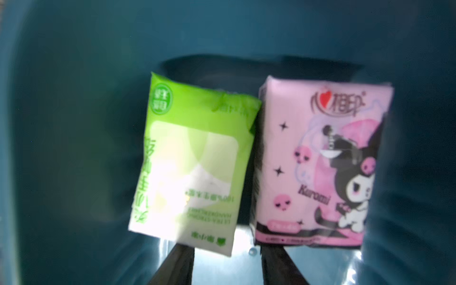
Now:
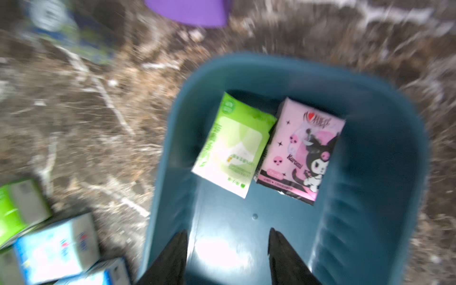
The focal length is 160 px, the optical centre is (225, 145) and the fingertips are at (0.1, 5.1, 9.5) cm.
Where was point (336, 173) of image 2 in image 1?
[383, 179]
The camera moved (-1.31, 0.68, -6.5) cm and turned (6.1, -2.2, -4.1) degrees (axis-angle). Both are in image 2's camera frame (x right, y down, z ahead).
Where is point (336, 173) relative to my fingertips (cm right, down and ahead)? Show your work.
Same point in image 1: (383, 179)
Lens distortion: small
With the camera's turn undone = (383, 179) rotated by (-6.1, 2.2, 4.1) degrees = (398, 212)
Shift in x = 398 − 336 = 62 px
Pixels from centre = 398 − 225 = 173 px
Depth = (focal length × move right − pixels from centre × move ahead) ÷ shift = (160 × (-1.31) − 173 × (-6.5)) ÷ 62 = (-209.6 − (-1124.5)) ÷ 62 = 914.9 ÷ 62 = 14.8 cm
Right of the camera ≈ 10.3 cm
Down from the camera ≈ 2.4 cm
Offset = (right, down, depth) − fingertips = (10.3, 2.4, 14.8) − (0.1, 5.1, 9.5) = (10.2, -2.7, 5.3) cm
Is that point where the fingertips would close? no
